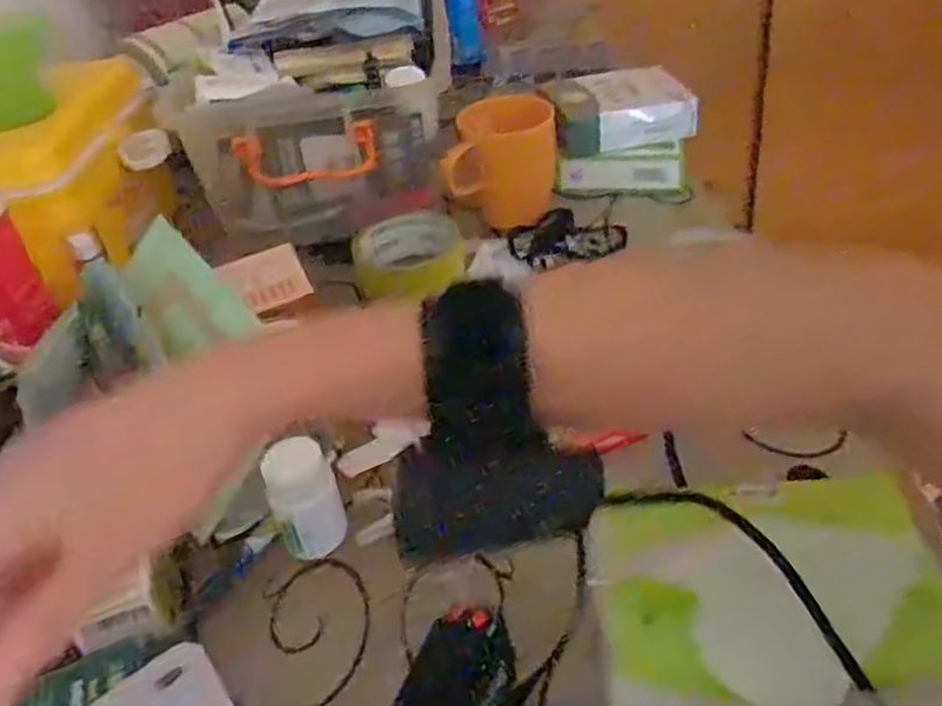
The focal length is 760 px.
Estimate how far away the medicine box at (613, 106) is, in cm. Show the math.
Edges: (559, 122), (698, 99)
Actual span ≈ 13.9 cm
Span in the image = √((698 − 559)² + (122 − 99)²) = 141 px
Depth = focal length × actual span / span in the image = 760 × 13.9 / 141 = 74.9 cm
